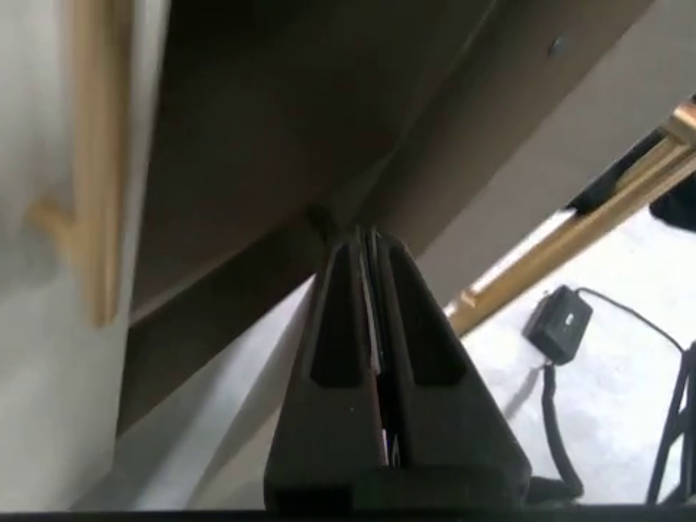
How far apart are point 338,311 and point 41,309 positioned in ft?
0.399

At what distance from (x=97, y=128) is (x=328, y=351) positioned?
0.061m

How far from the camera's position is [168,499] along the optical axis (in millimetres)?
575

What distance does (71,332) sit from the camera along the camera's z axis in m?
0.185

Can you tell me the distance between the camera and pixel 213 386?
63.9cm

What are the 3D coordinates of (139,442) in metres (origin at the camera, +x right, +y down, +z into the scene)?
(-0.261, 0.228, 0.577)

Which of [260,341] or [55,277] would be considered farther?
[260,341]

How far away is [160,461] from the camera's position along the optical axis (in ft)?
1.914

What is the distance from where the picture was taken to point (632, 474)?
0.914 metres

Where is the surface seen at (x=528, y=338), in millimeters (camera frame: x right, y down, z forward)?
(387, 168, 1030)

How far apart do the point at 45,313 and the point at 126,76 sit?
0.114 metres

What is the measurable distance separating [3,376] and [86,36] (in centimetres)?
14.3

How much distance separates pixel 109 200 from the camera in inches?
4.17

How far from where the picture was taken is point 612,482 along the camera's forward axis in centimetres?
89.2

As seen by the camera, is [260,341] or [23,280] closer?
[23,280]

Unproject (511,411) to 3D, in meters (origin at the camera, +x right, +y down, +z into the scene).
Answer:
(0.310, 0.287, 0.910)

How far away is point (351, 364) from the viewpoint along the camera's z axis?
0.081m

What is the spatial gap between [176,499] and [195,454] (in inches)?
2.21

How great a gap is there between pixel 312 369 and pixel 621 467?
1.061m

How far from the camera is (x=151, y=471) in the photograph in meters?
0.573
